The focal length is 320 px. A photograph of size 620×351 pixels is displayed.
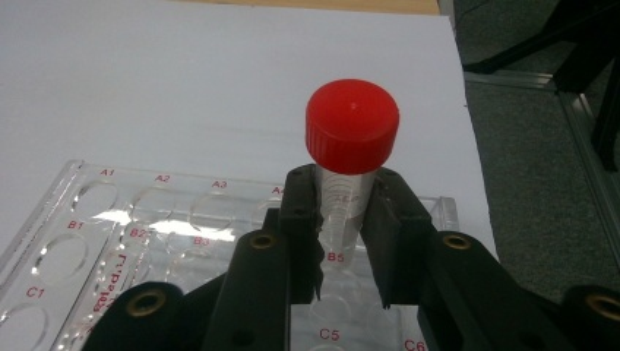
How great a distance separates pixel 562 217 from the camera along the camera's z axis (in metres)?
0.86

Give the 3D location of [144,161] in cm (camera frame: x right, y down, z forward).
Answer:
(-11.5, -0.9, 22.1)

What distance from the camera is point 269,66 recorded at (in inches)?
10.81

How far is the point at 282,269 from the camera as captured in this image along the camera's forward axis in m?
0.06

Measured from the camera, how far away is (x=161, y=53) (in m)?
0.29

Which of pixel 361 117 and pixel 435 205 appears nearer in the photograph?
pixel 361 117

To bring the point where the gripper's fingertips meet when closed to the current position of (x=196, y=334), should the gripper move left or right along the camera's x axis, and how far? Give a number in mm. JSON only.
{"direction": "left", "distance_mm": 31}

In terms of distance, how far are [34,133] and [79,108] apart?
0.04m

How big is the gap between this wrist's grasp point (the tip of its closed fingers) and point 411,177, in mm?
114

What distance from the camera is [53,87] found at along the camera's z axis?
0.868ft

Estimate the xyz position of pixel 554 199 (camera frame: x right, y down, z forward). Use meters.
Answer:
(0.695, 0.069, 0.892)

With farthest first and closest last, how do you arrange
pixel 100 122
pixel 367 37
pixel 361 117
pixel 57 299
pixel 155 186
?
pixel 367 37, pixel 100 122, pixel 155 186, pixel 57 299, pixel 361 117

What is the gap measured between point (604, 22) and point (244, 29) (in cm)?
117.2

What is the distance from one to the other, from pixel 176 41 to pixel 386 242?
0.30 m

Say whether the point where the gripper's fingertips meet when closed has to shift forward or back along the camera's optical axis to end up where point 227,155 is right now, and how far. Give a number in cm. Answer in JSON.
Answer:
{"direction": "forward", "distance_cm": 11.0}

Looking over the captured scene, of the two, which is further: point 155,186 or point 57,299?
point 155,186

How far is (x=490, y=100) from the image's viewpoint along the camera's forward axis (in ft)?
3.65

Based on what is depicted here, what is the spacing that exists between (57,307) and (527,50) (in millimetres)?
1322

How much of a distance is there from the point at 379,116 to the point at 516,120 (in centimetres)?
122.3

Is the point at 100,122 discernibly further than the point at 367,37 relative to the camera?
No

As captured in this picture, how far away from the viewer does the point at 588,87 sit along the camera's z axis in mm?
1116

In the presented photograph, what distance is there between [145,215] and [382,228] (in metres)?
0.17

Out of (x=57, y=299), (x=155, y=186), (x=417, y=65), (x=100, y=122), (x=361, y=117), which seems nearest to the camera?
(x=361, y=117)

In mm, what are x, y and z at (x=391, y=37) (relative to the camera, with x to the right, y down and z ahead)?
(76, -128, 295)

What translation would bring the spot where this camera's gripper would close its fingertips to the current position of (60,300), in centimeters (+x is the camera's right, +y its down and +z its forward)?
(-14.3, 6.1, 5.8)

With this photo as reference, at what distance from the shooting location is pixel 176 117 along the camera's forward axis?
0.798 ft

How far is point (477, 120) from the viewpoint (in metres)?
1.06
